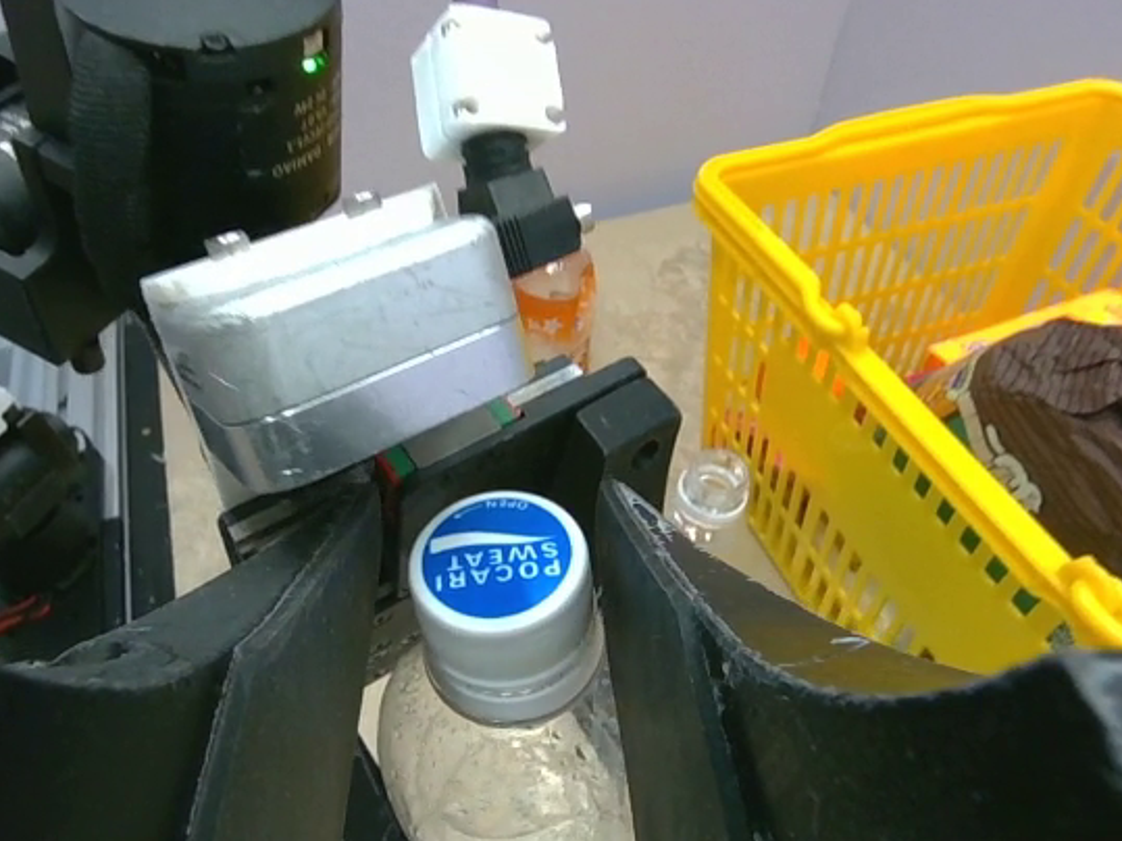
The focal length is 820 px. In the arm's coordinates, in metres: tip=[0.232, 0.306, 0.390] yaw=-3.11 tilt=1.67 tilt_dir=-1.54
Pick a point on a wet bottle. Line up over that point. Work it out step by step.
Wet bottle: at (500, 752)
Going straight down, the gripper lands at: (483, 498)
Error right in the image ≈ 0.002 m
Error up in the image ≈ -0.036 m
Image right, in the arm's axes = (cos(yaw), sin(yaw)) = (cos(-3.11), sin(-3.11)) = (-1.000, -0.032)
Image up, in the arm's axes = (-sin(yaw), cos(yaw)) = (0.032, -1.000)
Move = error right · image right + error up · image up = 0.002 · (-1.000, -0.032) + (-0.036) · (0.032, -1.000) = (-0.003, 0.036) m
Goal = tip + move = (0.232, 0.306) + (-0.003, 0.036) = (0.229, 0.342) m
Length of the move = √((-0.003)² + 0.036²) = 0.036 m
Lined up to begin with (within 0.02 m)? 0.036 ≥ 0.02, so no
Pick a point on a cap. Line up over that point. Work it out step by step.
Cap: at (500, 563)
Going straight down, the gripper lands at: (483, 498)
Error right in the image ≈ 0.003 m
Error up in the image ≈ -0.020 m
Image right, in the arm's axes = (cos(yaw), sin(yaw)) = (cos(-3.11), sin(-3.11)) = (-1.000, -0.032)
Image up, in the arm's axes = (-sin(yaw), cos(yaw)) = (0.032, -1.000)
Move = error right · image right + error up · image up = 0.003 · (-1.000, -0.032) + (-0.020) · (0.032, -1.000) = (-0.004, 0.020) m
Goal = tip + move = (0.232, 0.306) + (-0.004, 0.020) = (0.228, 0.326) m
Length of the move = √((-0.004)² + 0.020²) = 0.02040 m
Lined up to begin with (within 0.02 m)? 0.02040 ≥ 0.02, so no
